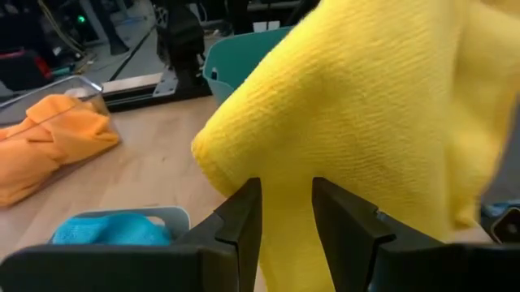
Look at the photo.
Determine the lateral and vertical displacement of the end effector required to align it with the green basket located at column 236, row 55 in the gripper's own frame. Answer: It's 0.060 metres left and 0.052 metres up in the gripper's frame.
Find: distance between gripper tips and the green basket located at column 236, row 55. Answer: 0.425 metres away.
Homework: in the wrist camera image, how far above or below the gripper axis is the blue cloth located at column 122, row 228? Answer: It's 0.093 metres down.
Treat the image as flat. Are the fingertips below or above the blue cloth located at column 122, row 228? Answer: The fingertips appear above the blue cloth located at column 122, row 228 in the image.
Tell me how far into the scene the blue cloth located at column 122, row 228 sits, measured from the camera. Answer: Approximately 0.236 metres.
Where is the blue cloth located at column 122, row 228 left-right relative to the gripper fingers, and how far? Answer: 0.137 metres left, roughly.
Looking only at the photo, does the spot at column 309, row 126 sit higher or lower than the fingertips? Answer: In the photo, the spot at column 309, row 126 appears higher than the fingertips.
